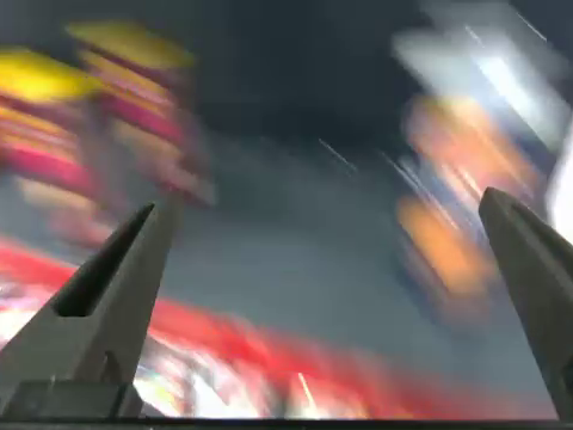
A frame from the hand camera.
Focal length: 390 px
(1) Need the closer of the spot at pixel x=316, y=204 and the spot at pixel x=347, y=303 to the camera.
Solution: spot at pixel x=347, y=303
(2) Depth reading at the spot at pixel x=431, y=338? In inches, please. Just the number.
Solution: 12.3
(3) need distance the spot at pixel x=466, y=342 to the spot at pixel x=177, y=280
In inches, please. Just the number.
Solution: 10.8
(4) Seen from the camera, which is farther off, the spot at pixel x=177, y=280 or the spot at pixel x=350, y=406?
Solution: spot at pixel x=177, y=280
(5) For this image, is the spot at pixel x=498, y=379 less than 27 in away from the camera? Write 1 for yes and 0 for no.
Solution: 1
